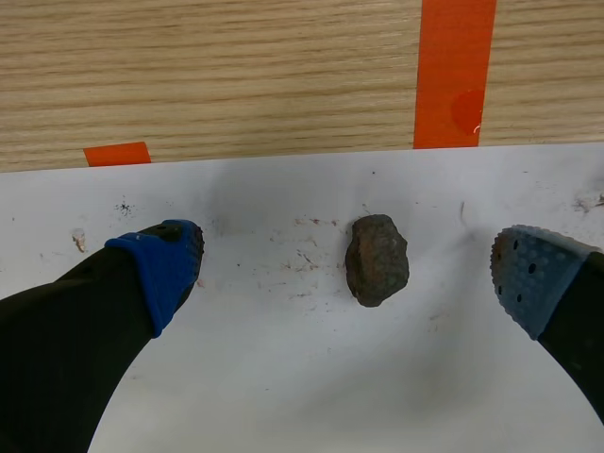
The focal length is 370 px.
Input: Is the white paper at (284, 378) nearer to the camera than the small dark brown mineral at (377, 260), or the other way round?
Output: the small dark brown mineral
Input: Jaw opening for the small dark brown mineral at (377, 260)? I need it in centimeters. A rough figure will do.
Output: 2 cm
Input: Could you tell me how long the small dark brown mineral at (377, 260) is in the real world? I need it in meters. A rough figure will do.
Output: 0.03 m
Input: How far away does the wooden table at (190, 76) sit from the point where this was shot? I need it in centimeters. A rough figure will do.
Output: 11 cm
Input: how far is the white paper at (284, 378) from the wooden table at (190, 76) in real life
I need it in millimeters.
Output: 120 mm
